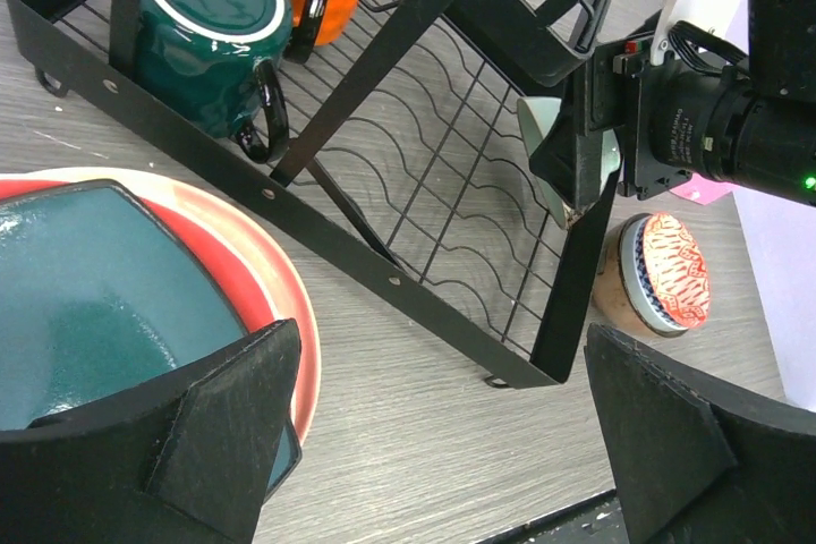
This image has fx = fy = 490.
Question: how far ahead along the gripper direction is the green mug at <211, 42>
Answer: around 16.0 cm

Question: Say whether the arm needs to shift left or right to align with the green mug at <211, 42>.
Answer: left

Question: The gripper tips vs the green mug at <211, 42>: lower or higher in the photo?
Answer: lower

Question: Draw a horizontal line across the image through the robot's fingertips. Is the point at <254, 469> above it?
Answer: no

